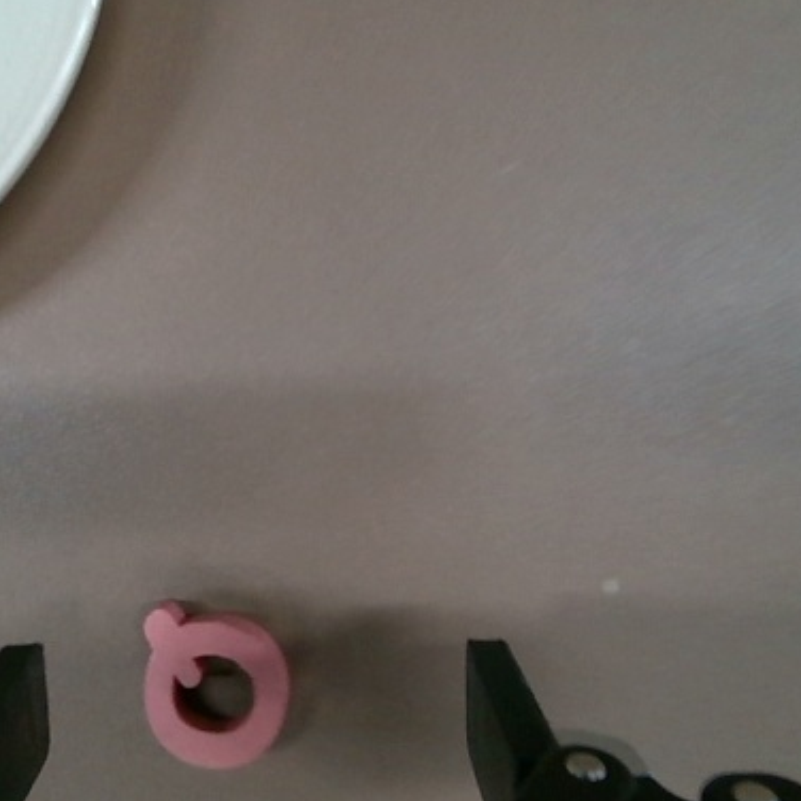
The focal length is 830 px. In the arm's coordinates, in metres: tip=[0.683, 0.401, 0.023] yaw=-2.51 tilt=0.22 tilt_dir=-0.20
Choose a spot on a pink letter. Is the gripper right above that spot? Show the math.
Pink letter: pixel (216, 684)
Going straight down, the gripper lands at: (271, 640)
Gap right in the picture ≈ -0.014 m
Gap up in the picture ≈ -0.012 m
Picture right, in the arm's axes = (cos(yaw), sin(yaw)) = (cos(-2.51), sin(-2.51)) = (-0.807, -0.590)
Picture up, in the arm's axes = (-sin(yaw), cos(yaw)) = (0.590, -0.807)
Move = gap right × picture right + gap up × picture up = -0.014 × (-0.807, -0.590) + (-0.012) × (0.590, -0.807) = (0.004, 0.018) m
Goal = tip + move = (0.683, 0.401) + (0.004, 0.018) = (0.687, 0.419) m
Length of the move = √(0.004² + 0.018²) = 0.018 m
Lined up (within 0.02 m)? 0.018 < 0.02, so yes
